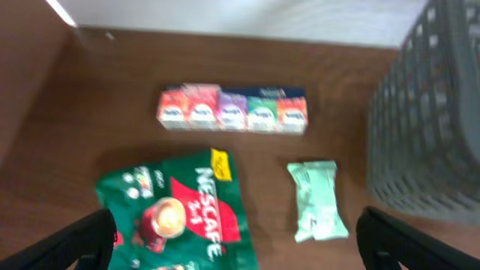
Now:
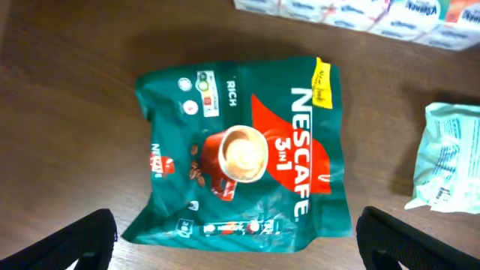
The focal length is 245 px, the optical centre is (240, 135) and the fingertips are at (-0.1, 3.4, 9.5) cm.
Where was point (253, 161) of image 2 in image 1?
[175, 221]
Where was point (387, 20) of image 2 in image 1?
[250, 123]
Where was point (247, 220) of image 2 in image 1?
[174, 264]
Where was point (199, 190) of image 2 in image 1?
[140, 250]
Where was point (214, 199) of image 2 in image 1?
[150, 254]
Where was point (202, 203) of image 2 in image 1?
[142, 260]
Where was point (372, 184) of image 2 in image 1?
[272, 229]
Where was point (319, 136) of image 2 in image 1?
[226, 199]
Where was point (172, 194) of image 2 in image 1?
[120, 261]
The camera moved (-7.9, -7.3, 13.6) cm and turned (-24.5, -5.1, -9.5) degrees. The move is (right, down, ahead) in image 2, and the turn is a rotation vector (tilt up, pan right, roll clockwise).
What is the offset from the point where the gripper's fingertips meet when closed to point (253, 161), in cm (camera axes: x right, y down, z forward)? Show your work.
Same point in image 1: (175, 221)
Lens distortion: small
Corrected for the turn = (175, 221) rotated by (24.5, 5.1, 9.5) degrees = (196, 103)
Shift in y = 103 - 161 = -58 px
Pixels from centre = 103 - 135 = -32 px
Depth = (focal length * move down - pixels from centre * move ahead) / shift = (245 * (-7.3) - (-32) * 13.6) / (-58) = (-1788.5 - (-435.2)) / (-58) = -1353.3 / (-58) = 23.3 cm
Right of the camera = (x - centre x) * depth / focal length = (253 - 240) * 23.3 / 245 = 1.2 cm
Down from the camera = (y - centre y) * depth / focal length = (161 - 135) * 23.3 / 245 = 2.5 cm
Offset = (right, down, depth) - fingertips = (1.2, 2.5, 23.3) - (-0.1, 3.4, 9.5) = (1.3, -0.9, 13.8) cm
Between the fingers? no
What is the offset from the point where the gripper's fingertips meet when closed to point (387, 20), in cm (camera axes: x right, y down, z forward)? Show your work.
Same point in image 1: (250, 123)
Lens distortion: small
Corrected for the turn = (250, 123) rotated by (24.5, 5.1, 9.5) degrees = (286, 13)
Shift in x = 286 - 387 = -101 px
Pixels from centre = 286 - 240 = 46 px
Depth = (focal length * move right - pixels from centre * move ahead) / shift = (245 * (-7.9) - 46 * 13.6) / (-101) = (-1935.5 - 625.6) / (-101) = -2561.1 / (-101) = 25.4 cm
Right of the camera: about 15.5 cm
Down from the camera: about -12.1 cm
Offset = (right, down, depth) - fingertips = (15.5, -12.1, 25.4) - (-0.1, 3.4, 9.5) = (15.6, -15.5, 15.9) cm
Between the fingers? no
